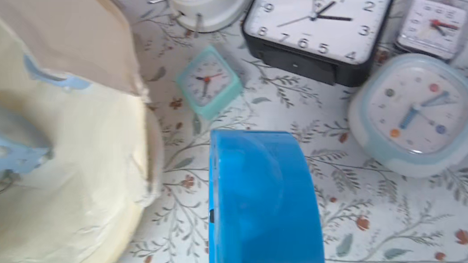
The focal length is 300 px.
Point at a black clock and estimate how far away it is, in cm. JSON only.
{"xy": [317, 14], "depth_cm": 32.5}
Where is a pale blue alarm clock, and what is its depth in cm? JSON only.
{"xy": [210, 84], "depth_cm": 34.7}
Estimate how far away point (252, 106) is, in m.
0.35
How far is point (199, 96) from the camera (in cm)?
34.6
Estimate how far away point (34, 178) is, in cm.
40.5
